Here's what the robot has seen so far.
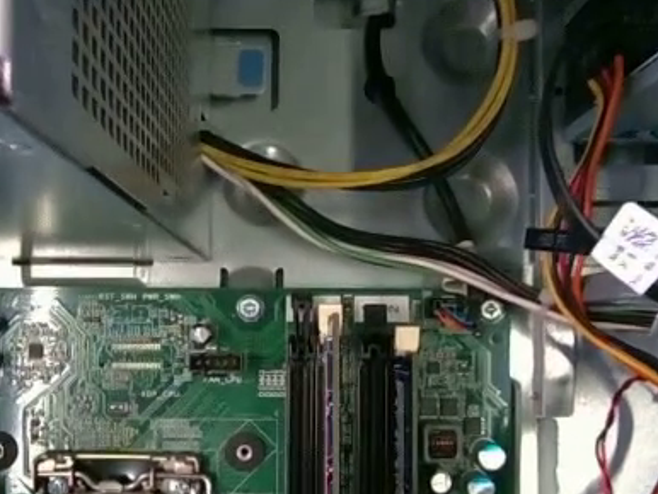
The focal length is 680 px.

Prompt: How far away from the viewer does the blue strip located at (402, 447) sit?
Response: approx. 18.8 centimeters

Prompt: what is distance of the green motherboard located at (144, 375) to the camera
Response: approx. 19.8 centimeters

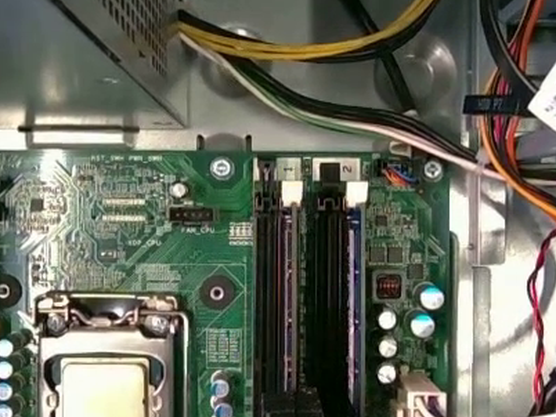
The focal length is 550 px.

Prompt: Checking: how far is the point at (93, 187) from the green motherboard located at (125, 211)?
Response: approx. 1.4 centimeters

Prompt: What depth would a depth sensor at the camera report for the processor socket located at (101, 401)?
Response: approx. 18.2 centimeters

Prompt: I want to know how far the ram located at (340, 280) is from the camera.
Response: approx. 17.9 centimeters

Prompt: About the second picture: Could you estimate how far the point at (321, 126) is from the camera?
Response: approx. 19.0 centimeters

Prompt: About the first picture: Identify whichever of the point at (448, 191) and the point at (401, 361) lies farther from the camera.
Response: the point at (448, 191)

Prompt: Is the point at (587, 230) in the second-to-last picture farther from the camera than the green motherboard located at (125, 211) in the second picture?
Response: nope

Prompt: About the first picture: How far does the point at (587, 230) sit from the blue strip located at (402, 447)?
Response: approx. 8.2 centimeters

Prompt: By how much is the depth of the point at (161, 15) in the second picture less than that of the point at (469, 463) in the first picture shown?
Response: 4.6 centimeters

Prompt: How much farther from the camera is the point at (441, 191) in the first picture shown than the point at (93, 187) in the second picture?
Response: 2.9 centimeters

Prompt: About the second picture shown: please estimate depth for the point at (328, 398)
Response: approx. 17.8 centimeters

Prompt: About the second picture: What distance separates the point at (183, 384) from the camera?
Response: approx. 18.6 centimeters

